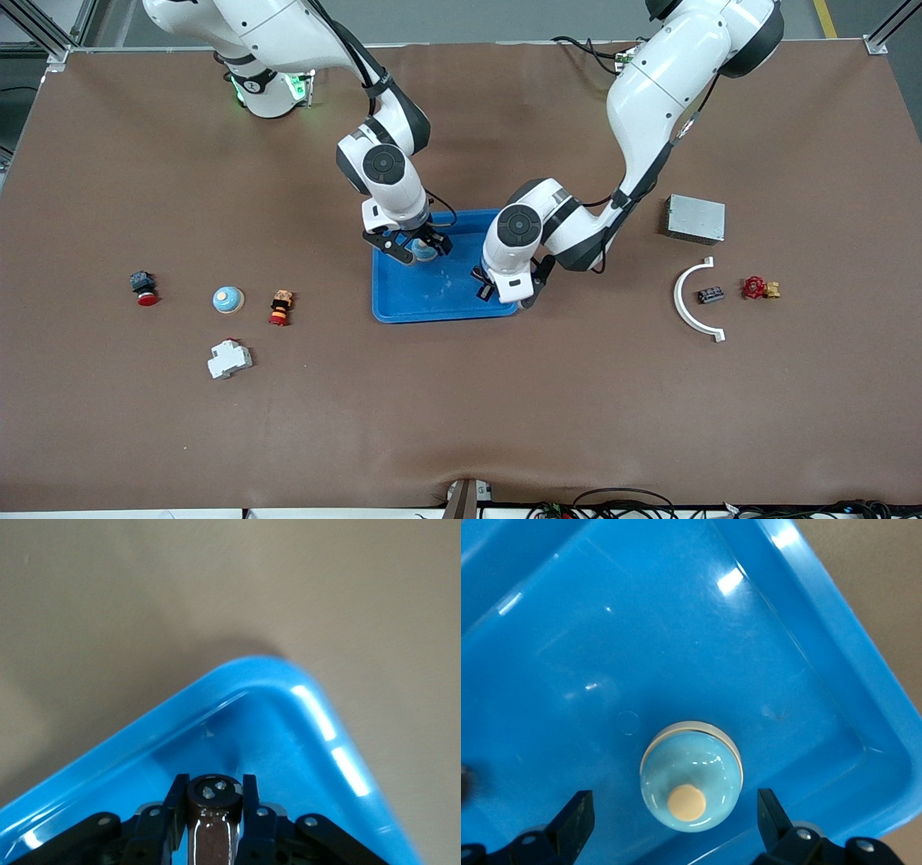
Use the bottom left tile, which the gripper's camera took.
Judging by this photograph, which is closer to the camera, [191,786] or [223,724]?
[191,786]

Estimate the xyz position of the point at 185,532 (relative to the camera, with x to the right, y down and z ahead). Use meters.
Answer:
(-0.025, -0.085, 0.145)

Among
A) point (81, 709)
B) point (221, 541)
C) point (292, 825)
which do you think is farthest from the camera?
point (81, 709)

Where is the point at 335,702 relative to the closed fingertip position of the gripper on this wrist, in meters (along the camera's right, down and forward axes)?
(0.072, -0.058, 0.002)

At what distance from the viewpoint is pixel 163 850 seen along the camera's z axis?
3.51 inches

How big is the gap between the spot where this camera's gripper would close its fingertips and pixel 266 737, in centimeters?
4.8

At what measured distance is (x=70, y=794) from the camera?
0.491 ft

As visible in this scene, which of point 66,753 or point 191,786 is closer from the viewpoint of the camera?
point 191,786

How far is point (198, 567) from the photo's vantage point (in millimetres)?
149

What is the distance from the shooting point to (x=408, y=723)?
0.17 m

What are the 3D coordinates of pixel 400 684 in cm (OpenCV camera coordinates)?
(10.0, -0.6, 16.4)

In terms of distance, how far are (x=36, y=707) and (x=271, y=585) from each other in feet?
0.51

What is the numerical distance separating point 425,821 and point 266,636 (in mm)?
165

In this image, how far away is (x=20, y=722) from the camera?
170mm

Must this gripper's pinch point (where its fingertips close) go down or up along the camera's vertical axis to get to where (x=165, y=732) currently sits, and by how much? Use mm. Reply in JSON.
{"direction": "up", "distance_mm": 42}

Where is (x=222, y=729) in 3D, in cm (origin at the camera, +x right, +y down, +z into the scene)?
(-0.6, 1.9, 15.9)

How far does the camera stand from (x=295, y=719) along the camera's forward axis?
0.16 metres

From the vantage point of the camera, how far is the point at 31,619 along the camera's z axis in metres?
0.15

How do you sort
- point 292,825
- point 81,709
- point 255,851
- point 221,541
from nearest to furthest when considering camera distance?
point 255,851 < point 292,825 < point 221,541 < point 81,709

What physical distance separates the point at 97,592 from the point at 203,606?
5.9cm

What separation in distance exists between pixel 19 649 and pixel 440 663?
0.24 metres

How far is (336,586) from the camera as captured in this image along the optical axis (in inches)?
5.97

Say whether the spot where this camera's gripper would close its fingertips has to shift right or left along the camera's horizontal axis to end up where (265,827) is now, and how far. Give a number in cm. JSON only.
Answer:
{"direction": "right", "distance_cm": 2.3}

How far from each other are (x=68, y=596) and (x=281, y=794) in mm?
171

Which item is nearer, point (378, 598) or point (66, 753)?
point (378, 598)

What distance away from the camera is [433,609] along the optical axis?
15.4 centimetres

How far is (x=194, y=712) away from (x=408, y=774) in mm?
143
